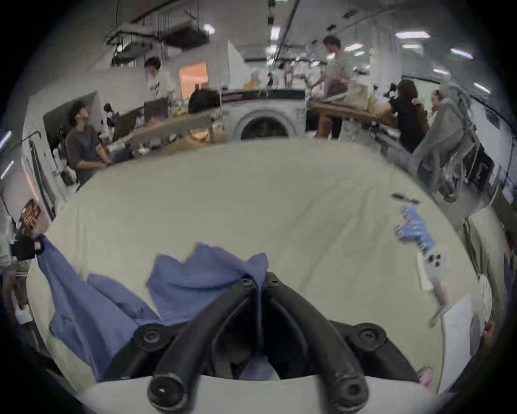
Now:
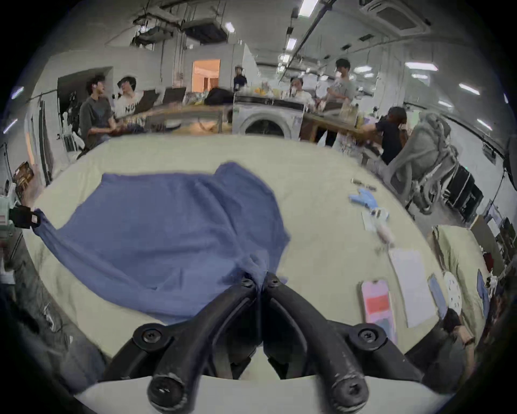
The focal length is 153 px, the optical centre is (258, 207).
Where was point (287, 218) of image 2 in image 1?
hidden
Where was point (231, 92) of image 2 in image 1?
[217, 91]
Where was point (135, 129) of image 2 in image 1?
[121, 156]
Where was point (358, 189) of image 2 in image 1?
[403, 209]
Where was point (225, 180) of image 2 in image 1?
[203, 253]
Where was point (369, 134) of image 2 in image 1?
[382, 116]
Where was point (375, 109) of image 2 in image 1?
[375, 87]
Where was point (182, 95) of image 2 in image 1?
[165, 107]
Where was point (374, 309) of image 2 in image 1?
out of view
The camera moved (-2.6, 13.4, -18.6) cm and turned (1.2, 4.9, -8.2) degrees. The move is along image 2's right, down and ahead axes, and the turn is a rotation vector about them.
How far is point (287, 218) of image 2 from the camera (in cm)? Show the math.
In image 1: hidden, so can't triangulate
Estimated depth ≈ 35.1 cm
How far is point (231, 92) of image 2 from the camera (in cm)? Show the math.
In image 1: (217, 91)
Lens distortion: too large to triangulate
Estimated depth ≈ 100.2 cm
